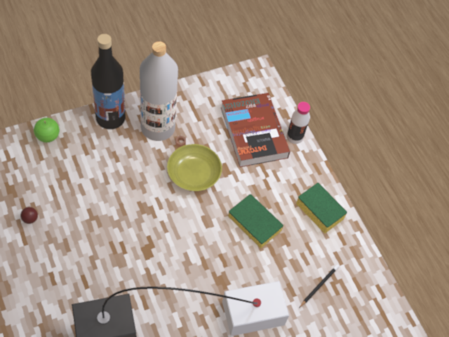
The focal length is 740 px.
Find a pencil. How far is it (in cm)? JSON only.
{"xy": [320, 285], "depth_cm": 170.3}
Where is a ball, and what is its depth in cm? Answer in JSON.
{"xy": [29, 215], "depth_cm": 170.0}
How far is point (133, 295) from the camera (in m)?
1.661
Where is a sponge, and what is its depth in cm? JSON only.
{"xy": [255, 220], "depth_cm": 175.4}
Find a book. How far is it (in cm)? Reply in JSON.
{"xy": [255, 130], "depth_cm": 188.3}
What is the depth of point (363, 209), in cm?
292.6
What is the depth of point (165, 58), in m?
1.660
